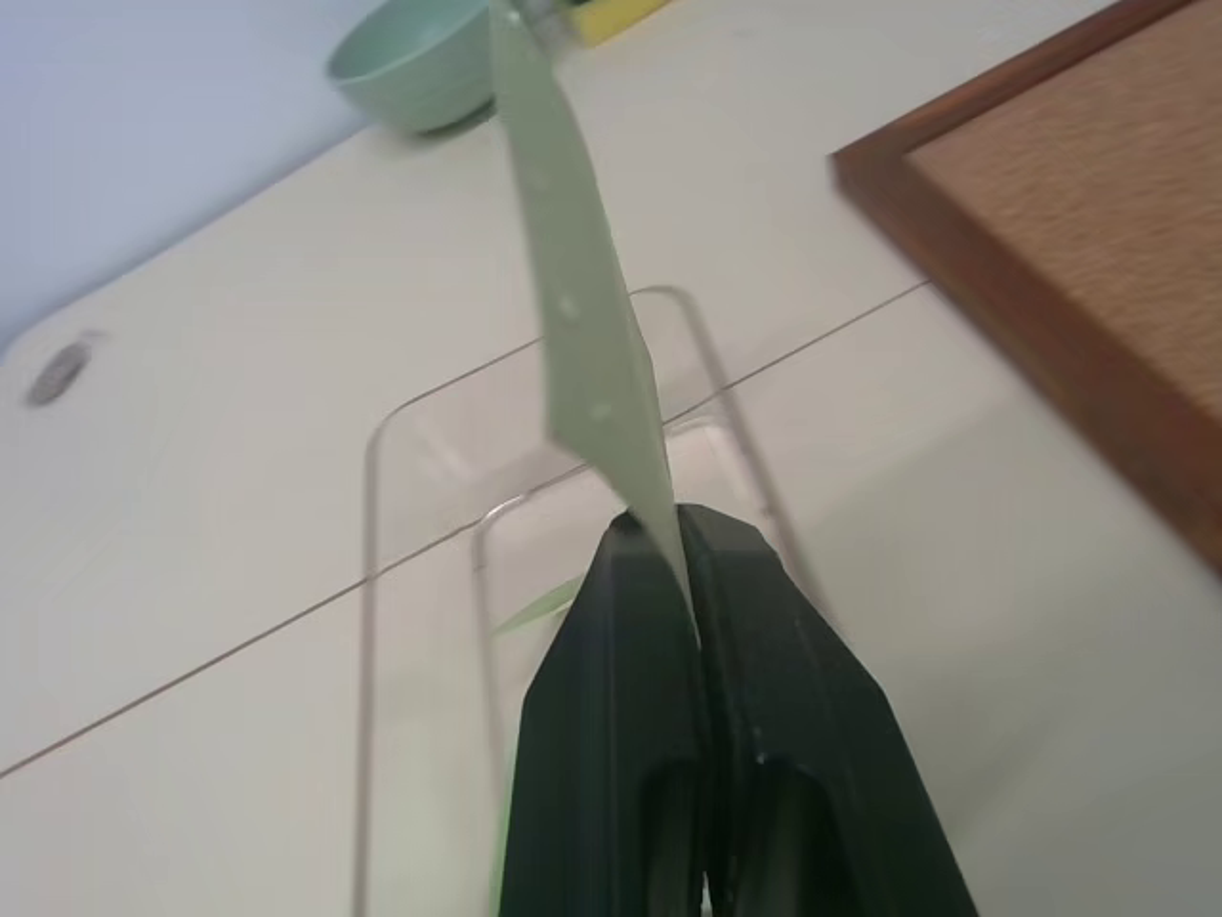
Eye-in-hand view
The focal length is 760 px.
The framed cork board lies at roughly 0.223 m from the camera.
